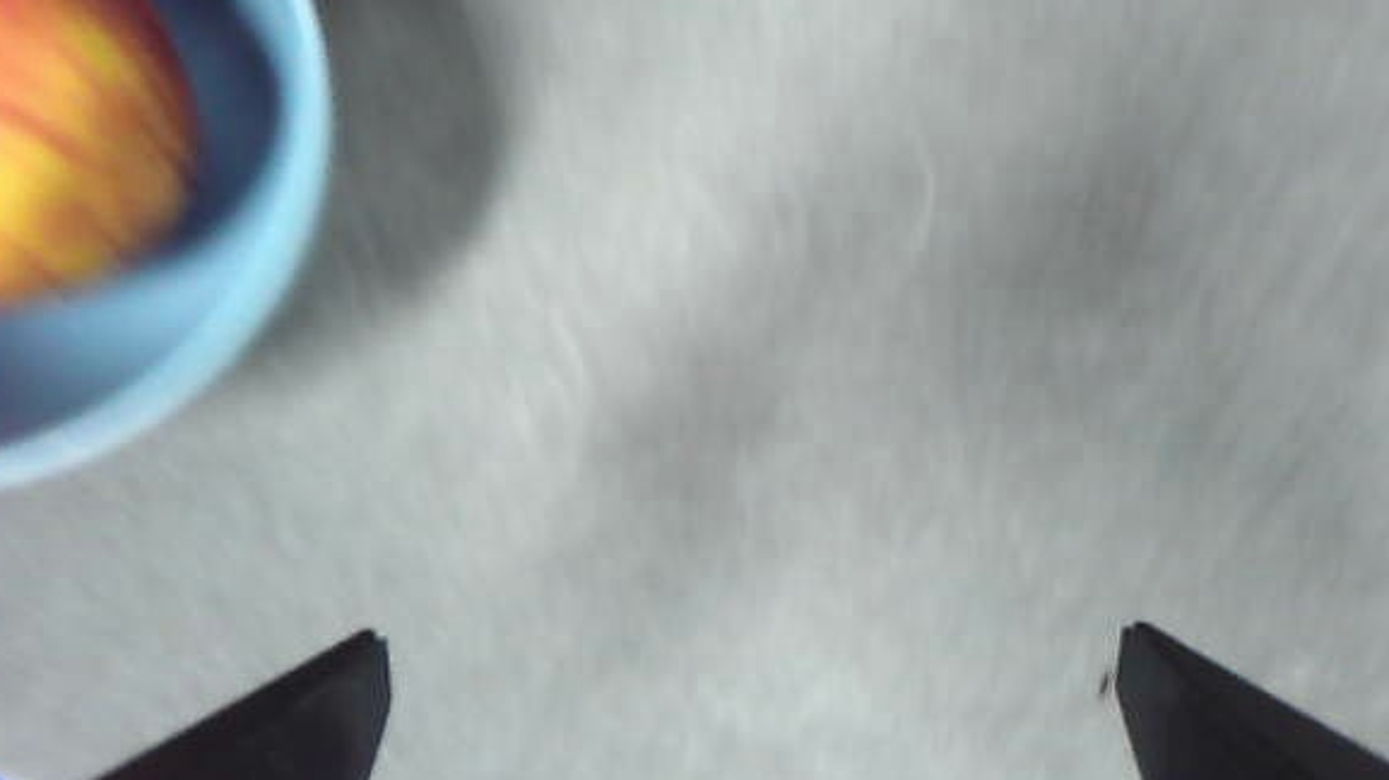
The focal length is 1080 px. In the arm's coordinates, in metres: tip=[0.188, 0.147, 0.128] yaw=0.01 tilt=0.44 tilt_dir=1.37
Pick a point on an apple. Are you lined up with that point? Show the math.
Apple: at (80, 164)
Where the gripper would land: (706, 567)
Gap right in the picture ~ -0.098 m
Gap up in the picture ~ 0.066 m
Picture right, in the arm's axes = (cos(yaw), sin(yaw)) = (cos(0.01), sin(0.01)) = (1.000, 0.010)
Picture up, in the arm's axes = (-sin(yaw), cos(yaw)) = (-0.010, 1.000)
Move = gap right * picture right + gap up * picture up = -0.098 * (1.000, 0.010) + 0.066 * (-0.010, 1.000) = (-0.099, 0.065) m
Goal = tip + move = (0.188, 0.147) + (-0.099, 0.065) = (0.089, 0.212) m
Distance to move = sqrt((-0.099)**2 + 0.065**2) = 0.118 m
Lined up (within 0.02 m)? 0.118 >= 0.02, so no
